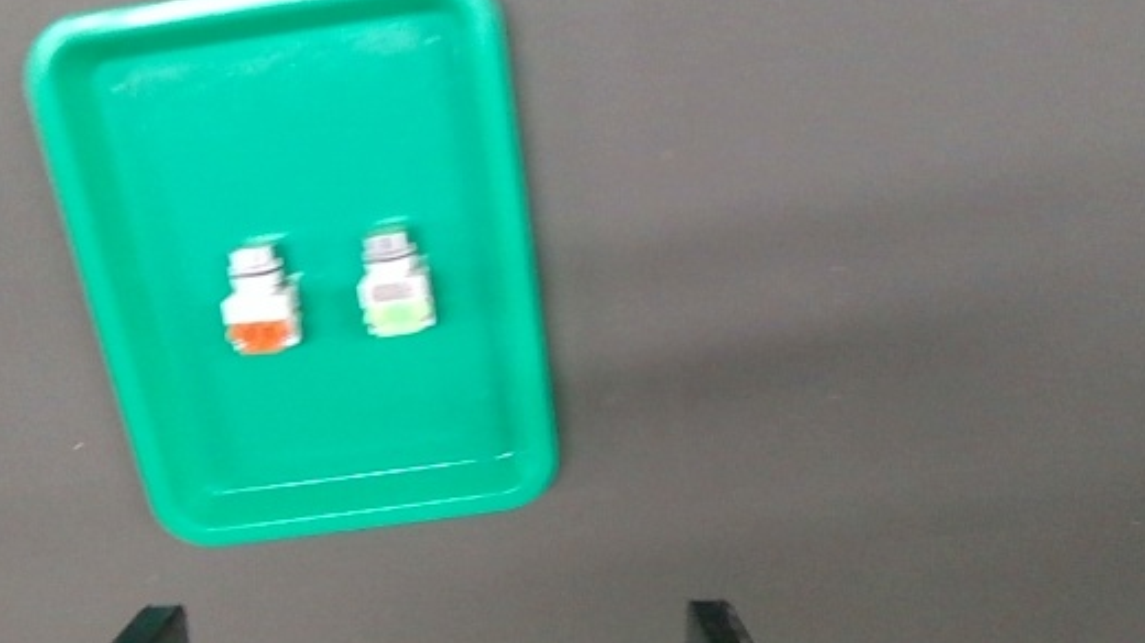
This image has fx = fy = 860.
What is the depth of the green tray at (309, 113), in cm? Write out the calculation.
Physical size ≈ 26.9 cm
Opposite edges: (86, 292), (530, 225)
Apparent size = √((530 - 86)² + (292 - 225)²) = 449 px
Distance from the camera = focal length × physical size / apparent size = 860 × 26.9 / 449 = 51.5 cm
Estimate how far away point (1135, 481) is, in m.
0.581
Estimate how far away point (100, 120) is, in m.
0.501
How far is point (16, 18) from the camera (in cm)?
48.5
